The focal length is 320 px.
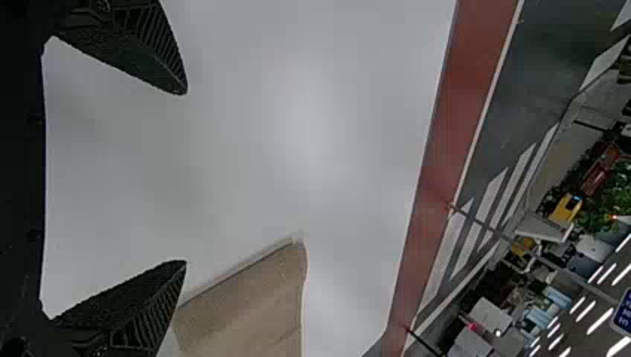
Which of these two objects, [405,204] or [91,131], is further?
[405,204]

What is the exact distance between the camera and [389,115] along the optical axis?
42.1cm

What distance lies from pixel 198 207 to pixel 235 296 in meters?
0.13

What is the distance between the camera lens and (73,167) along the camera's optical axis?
8.16 inches

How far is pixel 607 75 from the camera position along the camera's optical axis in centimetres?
597.5

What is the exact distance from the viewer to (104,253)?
0.25 metres

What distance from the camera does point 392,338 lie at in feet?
15.46

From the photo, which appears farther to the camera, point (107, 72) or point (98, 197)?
point (98, 197)

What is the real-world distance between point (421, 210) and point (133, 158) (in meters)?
3.08

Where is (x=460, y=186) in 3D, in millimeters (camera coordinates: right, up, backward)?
(1593, -103, -3535)

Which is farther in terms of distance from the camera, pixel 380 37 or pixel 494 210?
pixel 494 210

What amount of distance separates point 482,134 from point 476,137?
0.490ft

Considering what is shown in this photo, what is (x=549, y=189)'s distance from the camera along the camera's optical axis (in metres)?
7.72

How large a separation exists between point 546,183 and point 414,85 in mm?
8322

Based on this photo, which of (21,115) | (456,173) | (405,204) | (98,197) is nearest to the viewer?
(21,115)

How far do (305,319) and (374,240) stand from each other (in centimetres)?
18.1

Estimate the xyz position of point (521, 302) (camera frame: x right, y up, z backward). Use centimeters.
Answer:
(555.6, -338.9, -861.3)

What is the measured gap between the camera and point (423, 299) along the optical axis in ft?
16.07

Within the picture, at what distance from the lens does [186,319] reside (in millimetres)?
335

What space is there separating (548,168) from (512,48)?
16.294ft

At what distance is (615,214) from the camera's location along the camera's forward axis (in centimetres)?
812.2

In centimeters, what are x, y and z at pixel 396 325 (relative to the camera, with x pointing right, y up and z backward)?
(113.6, -207.8, -450.8)

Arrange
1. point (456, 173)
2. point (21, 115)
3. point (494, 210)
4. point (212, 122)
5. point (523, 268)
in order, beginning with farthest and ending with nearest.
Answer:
point (523, 268) > point (494, 210) > point (456, 173) > point (212, 122) > point (21, 115)
